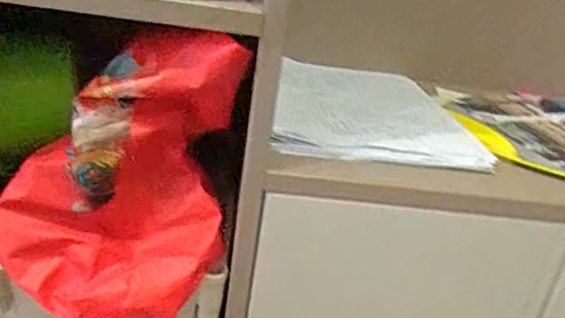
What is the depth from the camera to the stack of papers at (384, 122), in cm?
61.6
